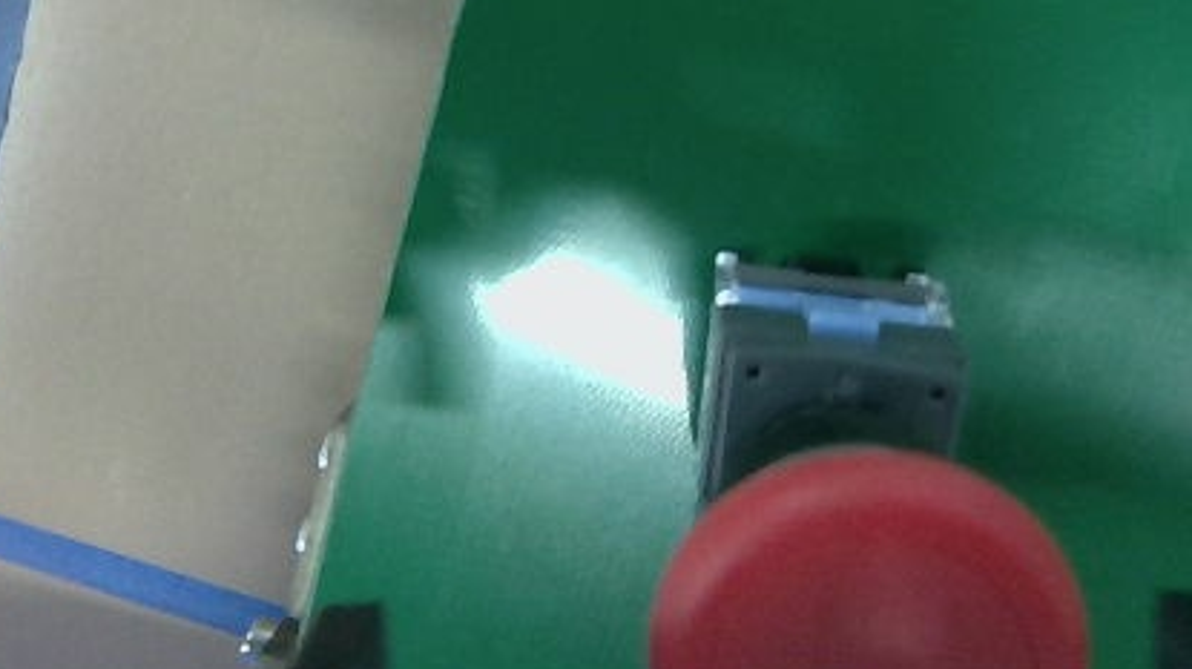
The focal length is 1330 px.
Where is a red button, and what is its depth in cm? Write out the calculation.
Location: (868, 633)
Edge pixels: (650, 647), (1087, 647)
Apparent size = 1087 − 650 = 437 px
Physical size ≈ 5.0 cm
Distance = focal length × physical size ÷ apparent size = 1330 × 5.0 ÷ 437 = 15.2 cm
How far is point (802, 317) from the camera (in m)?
0.177
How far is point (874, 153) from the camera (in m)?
0.183
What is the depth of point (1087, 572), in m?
0.192
